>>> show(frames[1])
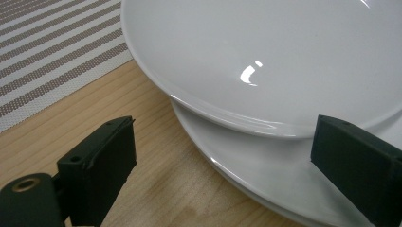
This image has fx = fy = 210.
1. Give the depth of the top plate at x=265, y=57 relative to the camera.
14.4 centimeters
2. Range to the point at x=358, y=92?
11.9 centimeters
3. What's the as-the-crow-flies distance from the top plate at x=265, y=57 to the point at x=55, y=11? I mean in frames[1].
23.5 centimeters
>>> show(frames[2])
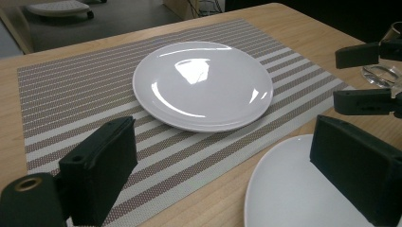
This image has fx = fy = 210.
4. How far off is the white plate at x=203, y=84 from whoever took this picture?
31.1 centimeters
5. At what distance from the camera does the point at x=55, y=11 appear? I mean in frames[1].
22.6 centimeters
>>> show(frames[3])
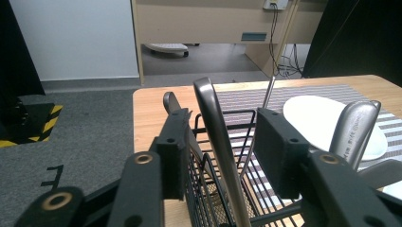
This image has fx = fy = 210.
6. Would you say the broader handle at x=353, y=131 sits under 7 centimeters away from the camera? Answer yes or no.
no
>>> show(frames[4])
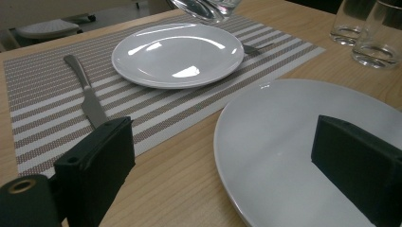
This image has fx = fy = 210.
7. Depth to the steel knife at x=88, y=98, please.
25.5 centimeters
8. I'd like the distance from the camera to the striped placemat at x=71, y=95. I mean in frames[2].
28.2 centimeters
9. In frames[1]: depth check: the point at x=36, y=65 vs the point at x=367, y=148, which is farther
the point at x=36, y=65
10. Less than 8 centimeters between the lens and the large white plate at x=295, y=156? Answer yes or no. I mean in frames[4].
no
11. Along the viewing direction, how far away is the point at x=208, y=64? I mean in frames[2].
34.5 centimeters
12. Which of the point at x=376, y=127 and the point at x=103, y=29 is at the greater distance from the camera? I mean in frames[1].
the point at x=103, y=29
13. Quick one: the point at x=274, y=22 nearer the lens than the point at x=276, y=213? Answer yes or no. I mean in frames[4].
no
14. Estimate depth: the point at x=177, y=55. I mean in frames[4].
33.3 centimeters
